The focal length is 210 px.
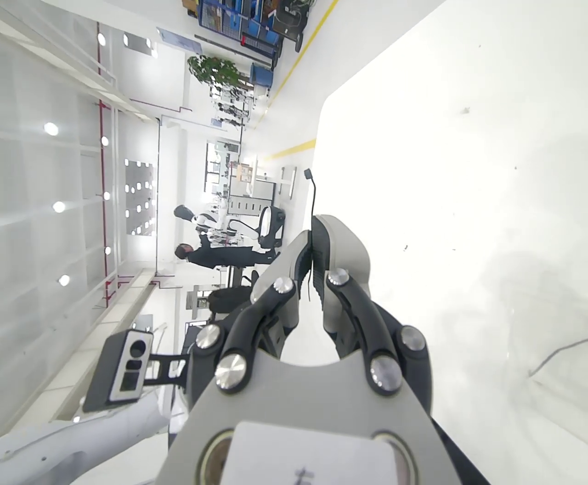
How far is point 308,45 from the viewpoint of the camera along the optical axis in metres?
2.82

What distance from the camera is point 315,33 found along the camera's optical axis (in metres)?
2.62

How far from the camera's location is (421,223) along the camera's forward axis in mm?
315

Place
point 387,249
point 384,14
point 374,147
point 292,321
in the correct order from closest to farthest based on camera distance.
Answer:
point 292,321
point 387,249
point 374,147
point 384,14

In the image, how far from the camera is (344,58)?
6.421 ft

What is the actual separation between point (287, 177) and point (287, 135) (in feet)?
2.49

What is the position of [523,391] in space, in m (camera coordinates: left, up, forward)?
(-0.208, -0.162, 0.200)

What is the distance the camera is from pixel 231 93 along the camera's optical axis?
513.1 cm

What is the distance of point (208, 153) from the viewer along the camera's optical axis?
19.973ft

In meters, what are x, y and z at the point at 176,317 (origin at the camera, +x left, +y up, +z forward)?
(3.798, -2.552, 5.745)

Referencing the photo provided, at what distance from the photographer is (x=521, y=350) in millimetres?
204

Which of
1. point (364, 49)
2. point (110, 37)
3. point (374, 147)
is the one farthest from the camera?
point (110, 37)

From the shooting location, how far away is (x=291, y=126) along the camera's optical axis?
327.2cm

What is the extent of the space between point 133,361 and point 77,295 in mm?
7292

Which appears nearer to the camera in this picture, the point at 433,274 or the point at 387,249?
the point at 433,274

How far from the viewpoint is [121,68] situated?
16.328 feet

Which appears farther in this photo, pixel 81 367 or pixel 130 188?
pixel 130 188

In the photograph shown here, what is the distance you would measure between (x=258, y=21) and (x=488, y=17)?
14.631 ft

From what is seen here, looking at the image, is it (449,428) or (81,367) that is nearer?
(449,428)

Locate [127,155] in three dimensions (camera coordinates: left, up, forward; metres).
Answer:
(5.163, 2.001, 5.739)

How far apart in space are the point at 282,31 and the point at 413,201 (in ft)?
12.92

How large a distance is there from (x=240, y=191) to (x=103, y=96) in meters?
4.63

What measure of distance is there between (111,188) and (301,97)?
609.8cm
